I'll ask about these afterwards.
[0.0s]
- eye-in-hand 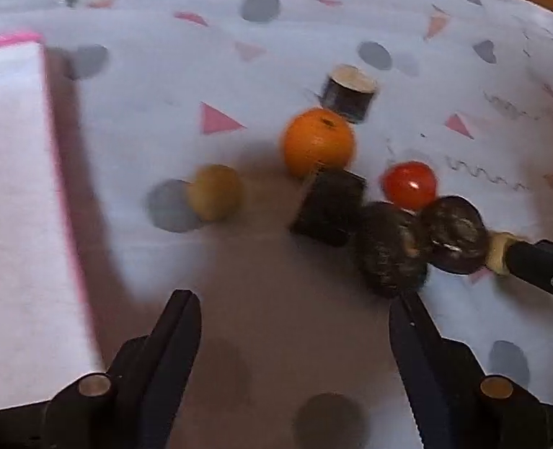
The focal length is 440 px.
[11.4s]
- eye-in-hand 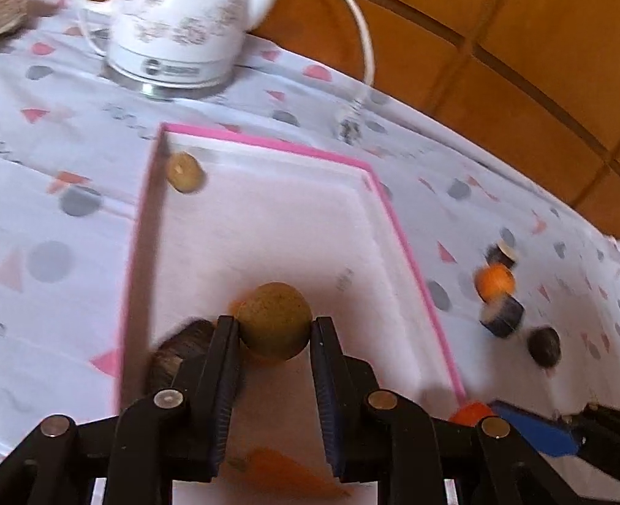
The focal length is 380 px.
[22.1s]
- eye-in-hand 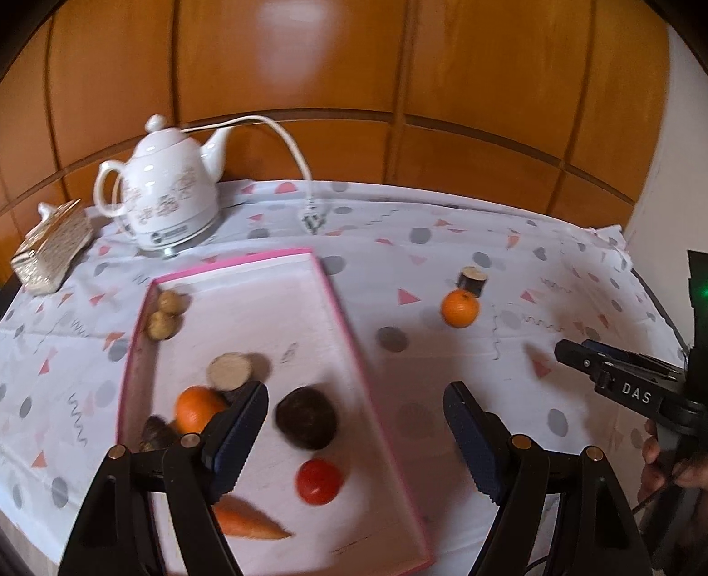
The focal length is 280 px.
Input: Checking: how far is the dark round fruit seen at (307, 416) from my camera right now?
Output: 0.163 metres
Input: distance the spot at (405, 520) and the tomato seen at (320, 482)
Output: 0.062 metres
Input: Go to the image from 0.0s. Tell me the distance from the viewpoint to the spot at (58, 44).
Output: 0.241 metres
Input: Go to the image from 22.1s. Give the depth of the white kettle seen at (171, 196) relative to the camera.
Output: 0.291 metres
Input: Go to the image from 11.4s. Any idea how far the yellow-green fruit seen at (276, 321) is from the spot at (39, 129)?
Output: 0.274 metres
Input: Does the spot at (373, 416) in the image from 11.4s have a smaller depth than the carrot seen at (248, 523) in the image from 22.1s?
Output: Yes
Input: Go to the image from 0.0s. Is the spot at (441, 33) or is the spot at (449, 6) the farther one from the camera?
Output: The spot at (449, 6)
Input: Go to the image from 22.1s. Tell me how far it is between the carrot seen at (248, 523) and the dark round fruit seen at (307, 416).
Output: 0.083 metres
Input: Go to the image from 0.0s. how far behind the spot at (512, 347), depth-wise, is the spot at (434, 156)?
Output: 0.076 metres
